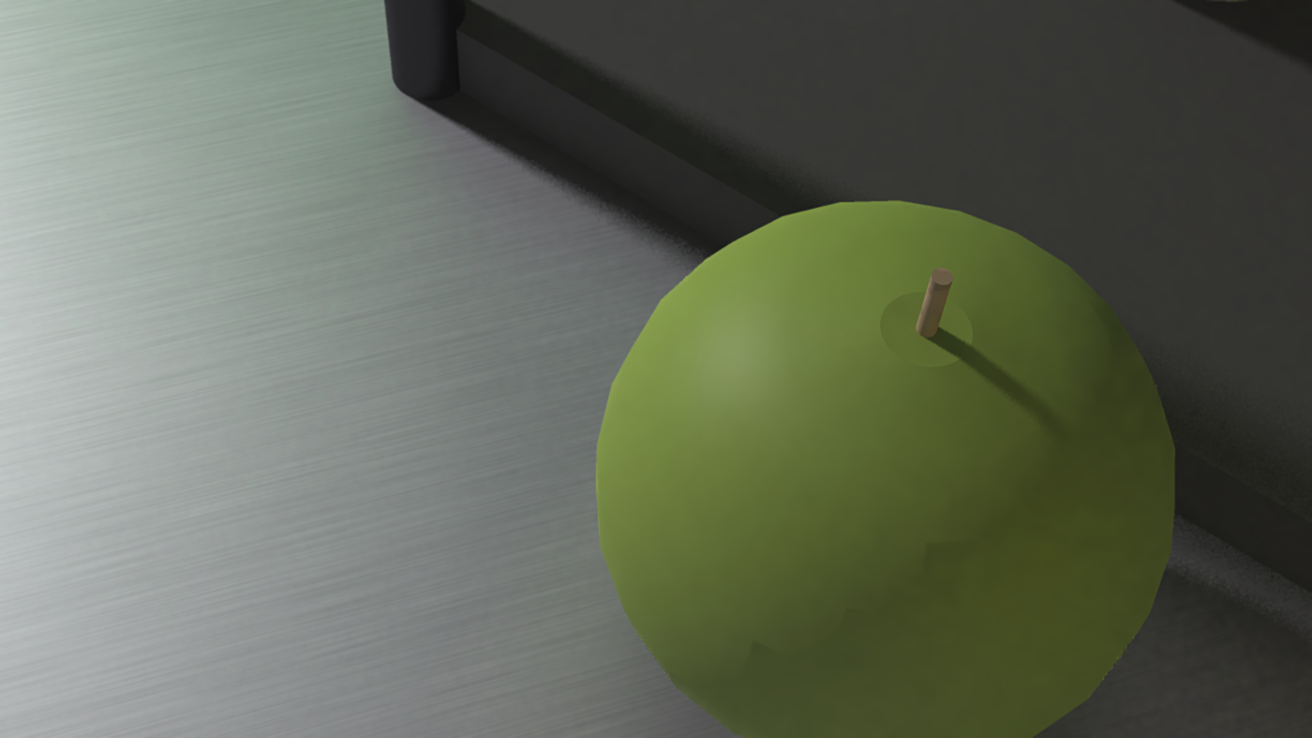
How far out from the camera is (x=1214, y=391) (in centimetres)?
26.9

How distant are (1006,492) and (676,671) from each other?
0.166 feet

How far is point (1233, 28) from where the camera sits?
31.7 cm

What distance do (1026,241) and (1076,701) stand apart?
6.1 centimetres

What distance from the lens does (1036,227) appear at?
11.29 inches

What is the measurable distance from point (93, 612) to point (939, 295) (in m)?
0.138

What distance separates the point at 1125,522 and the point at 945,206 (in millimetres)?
97

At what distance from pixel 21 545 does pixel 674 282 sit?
115mm

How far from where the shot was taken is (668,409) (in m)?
0.209

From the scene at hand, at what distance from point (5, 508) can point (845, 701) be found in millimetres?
139

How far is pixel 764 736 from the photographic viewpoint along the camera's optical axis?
0.217 metres

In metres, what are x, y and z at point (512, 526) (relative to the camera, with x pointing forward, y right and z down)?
(0.267, -0.023, 0.025)

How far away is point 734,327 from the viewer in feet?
0.685

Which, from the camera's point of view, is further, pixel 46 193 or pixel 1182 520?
pixel 46 193

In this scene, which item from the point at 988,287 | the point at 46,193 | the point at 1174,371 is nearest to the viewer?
the point at 988,287

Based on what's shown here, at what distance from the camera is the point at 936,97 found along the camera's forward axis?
0.994 feet

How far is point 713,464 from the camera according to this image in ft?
0.665

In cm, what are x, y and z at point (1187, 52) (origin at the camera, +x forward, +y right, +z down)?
(31.3, 9.8, -5.8)

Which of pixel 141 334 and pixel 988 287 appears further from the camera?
pixel 141 334

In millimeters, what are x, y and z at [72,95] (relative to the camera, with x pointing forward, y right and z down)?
(314, -108, -50)

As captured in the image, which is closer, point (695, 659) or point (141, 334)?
point (695, 659)

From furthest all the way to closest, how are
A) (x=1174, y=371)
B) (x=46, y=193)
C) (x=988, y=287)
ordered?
(x=46, y=193) → (x=1174, y=371) → (x=988, y=287)

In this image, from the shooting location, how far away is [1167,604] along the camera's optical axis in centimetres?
26.4
